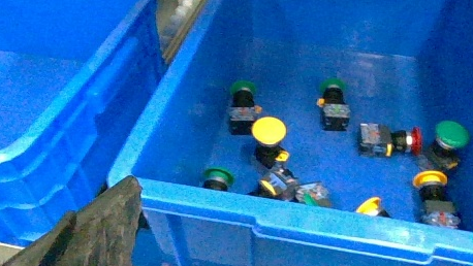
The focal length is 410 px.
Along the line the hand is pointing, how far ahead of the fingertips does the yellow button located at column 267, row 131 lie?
0.355 m
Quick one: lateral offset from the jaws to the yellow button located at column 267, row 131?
Left: 0.011 m
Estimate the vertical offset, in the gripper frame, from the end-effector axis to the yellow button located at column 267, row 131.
Down: 0.219 m
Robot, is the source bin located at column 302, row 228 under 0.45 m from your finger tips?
Yes
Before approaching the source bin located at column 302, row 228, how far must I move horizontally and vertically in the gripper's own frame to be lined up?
Right: 0.013 m, down: 0.144 m
